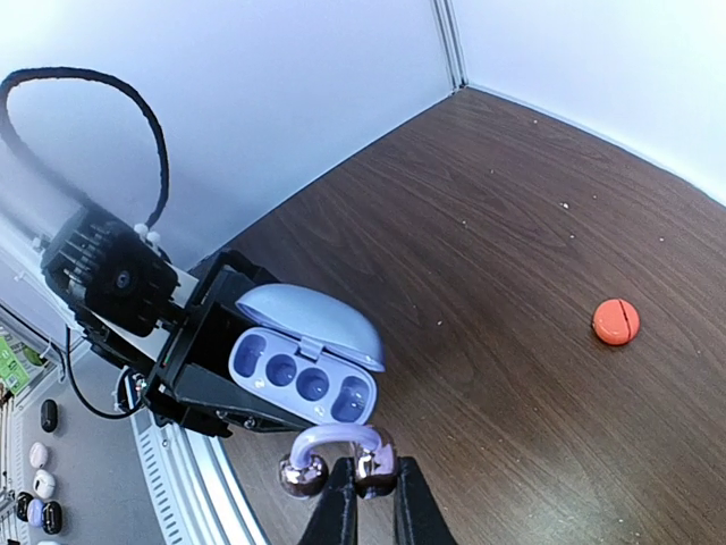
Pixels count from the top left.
farther target (the open charging case at (300, 370), the lilac-and-chrome earbud at (303, 477)): open charging case
Distance (the lilac-and-chrome earbud at (303, 477), the open charging case at (300, 370)) (meters): 0.065
distance the surface at (171, 274) to the surface at (608, 290) (meters): 0.419
nearest pick (the surface at (626, 477), the surface at (170, 42)): surface at (626, 477)
the surface at (374, 246) distance to camera (meters): 0.519
the surface at (608, 290) distance to camera (meters): 0.375
depth of the surface at (387, 220) (meters): 0.543
